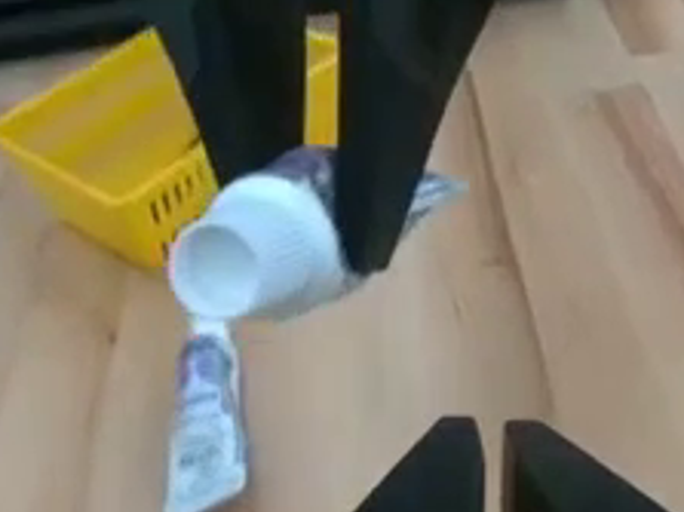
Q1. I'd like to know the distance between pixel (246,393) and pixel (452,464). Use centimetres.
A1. About 33.2 centimeters

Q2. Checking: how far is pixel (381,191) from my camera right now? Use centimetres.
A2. About 17.5 centimeters

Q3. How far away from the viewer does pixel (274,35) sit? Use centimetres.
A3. About 20.2 centimeters

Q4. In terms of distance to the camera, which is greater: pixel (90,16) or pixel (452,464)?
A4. Pixel (90,16)

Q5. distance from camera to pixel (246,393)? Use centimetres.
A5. About 41.7 centimeters

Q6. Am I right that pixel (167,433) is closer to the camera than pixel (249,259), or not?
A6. No

